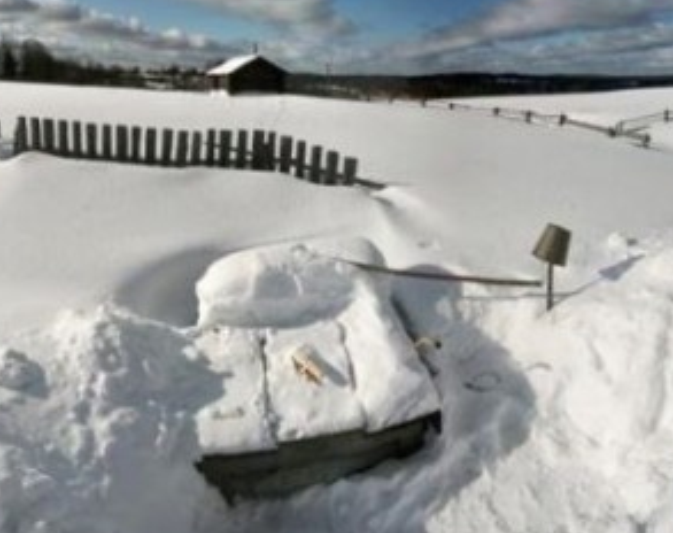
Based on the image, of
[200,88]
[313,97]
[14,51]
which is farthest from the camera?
[14,51]

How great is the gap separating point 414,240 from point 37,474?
535 centimetres

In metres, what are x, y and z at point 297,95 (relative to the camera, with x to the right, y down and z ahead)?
(-2.17, -10.60, 42.40)

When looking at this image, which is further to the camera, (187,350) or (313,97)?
(313,97)

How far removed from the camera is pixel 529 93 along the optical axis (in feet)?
201

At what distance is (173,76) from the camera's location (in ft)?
182

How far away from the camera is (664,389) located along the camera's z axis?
19.4 ft

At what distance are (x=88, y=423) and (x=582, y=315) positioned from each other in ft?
14.9

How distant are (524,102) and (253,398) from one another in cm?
4558

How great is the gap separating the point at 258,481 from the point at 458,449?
1.71m

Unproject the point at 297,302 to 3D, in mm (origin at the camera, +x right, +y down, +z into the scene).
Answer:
(-336, 334, 7346)

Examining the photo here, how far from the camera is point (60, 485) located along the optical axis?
5361mm

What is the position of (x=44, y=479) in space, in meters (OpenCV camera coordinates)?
(-1.86, 1.37, 5.29)

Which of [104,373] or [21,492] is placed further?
[104,373]

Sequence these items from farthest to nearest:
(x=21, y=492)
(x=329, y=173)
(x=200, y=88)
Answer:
(x=200, y=88), (x=329, y=173), (x=21, y=492)

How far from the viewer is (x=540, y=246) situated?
706cm

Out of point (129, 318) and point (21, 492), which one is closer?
point (21, 492)

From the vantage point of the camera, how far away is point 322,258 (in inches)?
312

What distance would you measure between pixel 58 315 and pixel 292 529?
2982mm

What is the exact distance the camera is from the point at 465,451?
6231mm

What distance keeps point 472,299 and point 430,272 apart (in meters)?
0.60

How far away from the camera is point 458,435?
6430mm

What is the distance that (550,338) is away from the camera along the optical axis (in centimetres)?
699
